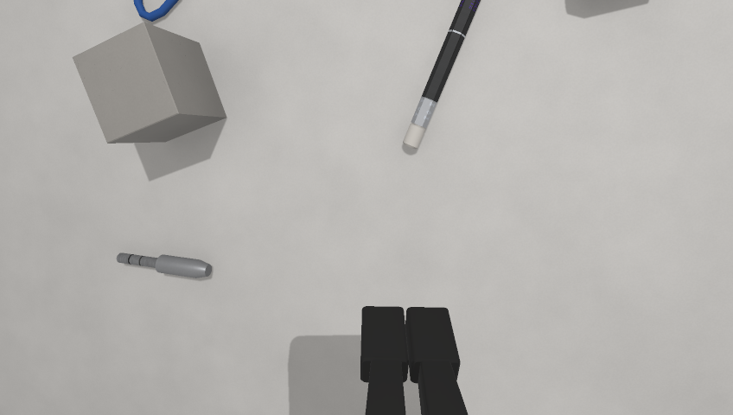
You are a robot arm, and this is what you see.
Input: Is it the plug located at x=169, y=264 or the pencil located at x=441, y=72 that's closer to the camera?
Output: The pencil.
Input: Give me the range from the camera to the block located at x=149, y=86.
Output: 18.3 cm.
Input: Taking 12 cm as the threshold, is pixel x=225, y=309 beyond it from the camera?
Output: Yes.
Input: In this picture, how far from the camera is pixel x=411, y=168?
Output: 21.0 cm.
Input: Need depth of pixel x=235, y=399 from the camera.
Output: 25.8 cm.
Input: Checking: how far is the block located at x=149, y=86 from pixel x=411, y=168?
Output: 13.2 cm.
